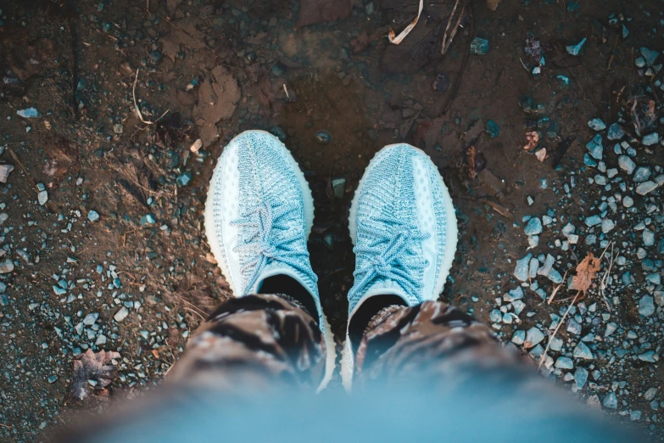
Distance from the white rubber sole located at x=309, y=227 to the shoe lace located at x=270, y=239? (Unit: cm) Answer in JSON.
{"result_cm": 5.5}
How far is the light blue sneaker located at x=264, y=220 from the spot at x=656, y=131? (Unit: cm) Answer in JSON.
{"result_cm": 44.6}
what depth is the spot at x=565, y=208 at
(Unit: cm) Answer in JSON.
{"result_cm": 54.6}
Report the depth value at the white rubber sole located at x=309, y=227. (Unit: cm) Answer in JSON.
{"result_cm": 56.1}
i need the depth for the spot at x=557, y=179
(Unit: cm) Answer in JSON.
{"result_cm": 54.2}
